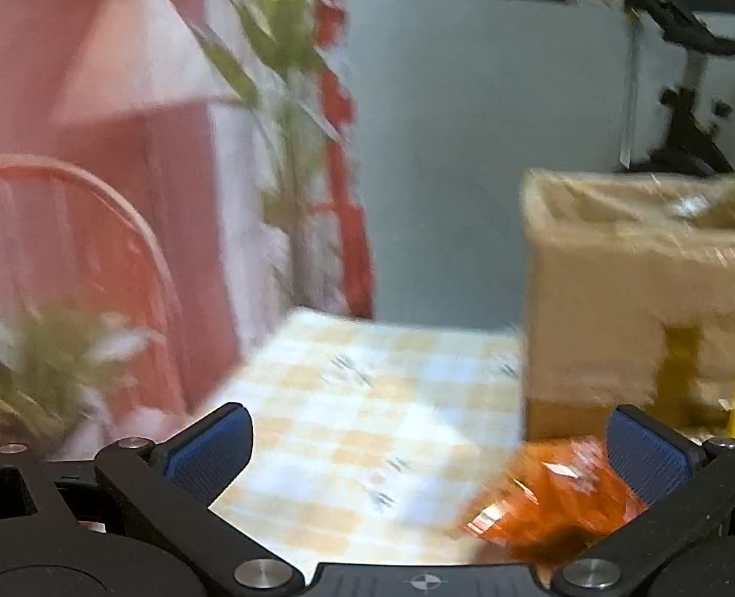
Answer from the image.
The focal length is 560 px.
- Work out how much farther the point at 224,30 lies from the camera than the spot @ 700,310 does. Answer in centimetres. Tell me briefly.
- 25.5 centimetres more distance.
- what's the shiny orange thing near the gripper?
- it looks like a crinkly plastic packet.
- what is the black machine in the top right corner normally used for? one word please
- exercise
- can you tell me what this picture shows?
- a robot gripper is over a table with a yellow and white checked cloth, with a cardboard box and an orange packet on it, and a red chair and some leafy plants off to the left.
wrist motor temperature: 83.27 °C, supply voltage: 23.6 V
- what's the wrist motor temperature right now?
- the wrist motor is at 83.27 °C.
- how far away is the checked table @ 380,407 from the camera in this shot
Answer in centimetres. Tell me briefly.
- Approximately 55.7 centimetres.
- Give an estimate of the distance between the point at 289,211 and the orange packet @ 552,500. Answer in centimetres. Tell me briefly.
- Best guess: 57.6 centimetres.
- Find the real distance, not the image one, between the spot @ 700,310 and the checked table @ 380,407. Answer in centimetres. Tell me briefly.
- My estimate is 32.7 centimetres.
